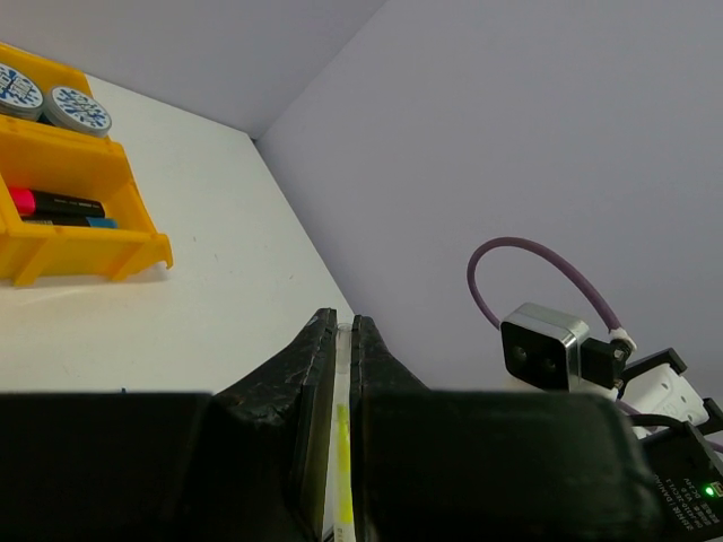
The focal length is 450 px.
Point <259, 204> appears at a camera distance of 79.2cm.
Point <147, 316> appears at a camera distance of 46.7cm.
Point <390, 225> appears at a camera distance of 82.7cm.
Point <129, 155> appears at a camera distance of 60.3cm.
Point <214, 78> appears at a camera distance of 76.7cm.
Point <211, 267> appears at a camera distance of 59.5cm.
